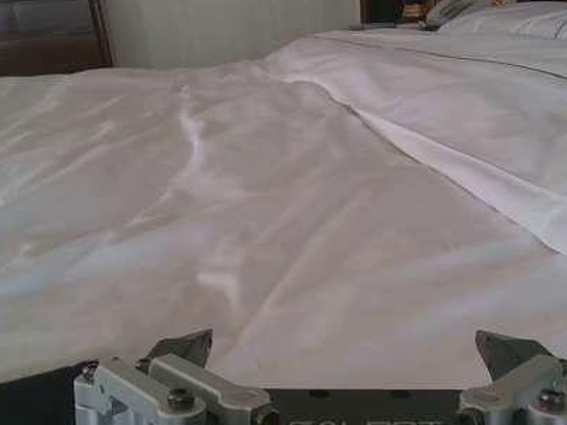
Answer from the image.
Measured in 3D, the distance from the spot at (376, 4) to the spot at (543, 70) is 2996 millimeters.
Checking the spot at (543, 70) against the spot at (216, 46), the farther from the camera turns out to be the spot at (216, 46).
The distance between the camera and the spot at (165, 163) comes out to 662 millimeters.
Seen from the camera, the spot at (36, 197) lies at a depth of 572 millimeters.
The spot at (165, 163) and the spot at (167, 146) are 73 millimeters apart.
